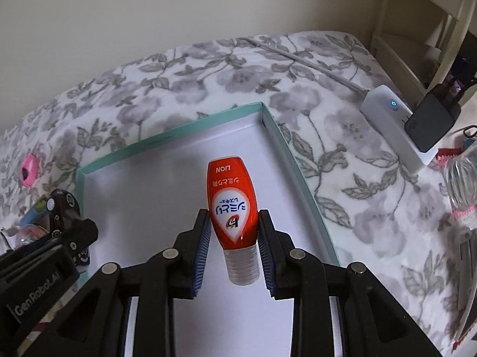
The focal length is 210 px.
Set the gripper width for the small orange bottle near <230, 188>: how wide is it? Report lengths in millimetres. Roughly is fine. 25 millimeters
How far from the camera would you say the small orange bottle near <230, 188> is? Report lengths in millimetres. Roughly is fine. 109 millimeters
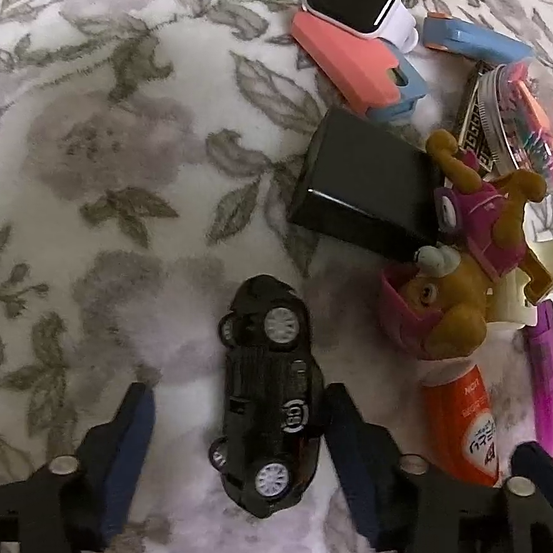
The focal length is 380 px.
Set the gripper width for the black toy car near <265, 455>: how wide is it? Report lengths in millimetres. Roughly is fine. 29 millimeters
How far from the camera would you say the floral bedspread near <15, 187> is? Report lengths in millimetres. Roughly is fine. 140 millimeters
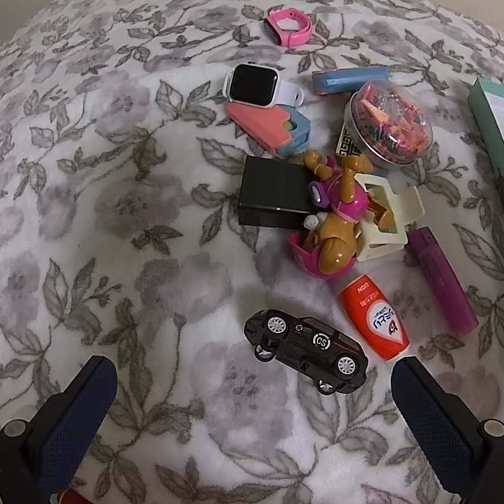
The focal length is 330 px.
How far from the camera would you say the black toy car near <307, 345> is? Report lengths in millimetres. Roughly is fine. 168 millimeters
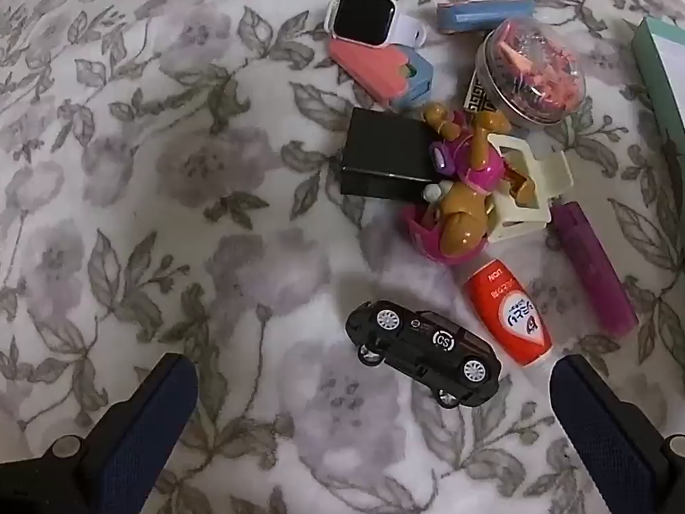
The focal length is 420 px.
How far from the camera would you say the floral bedspread near <109, 186> is? Report lengths in millimetres. Roughly is fine. 235 millimeters
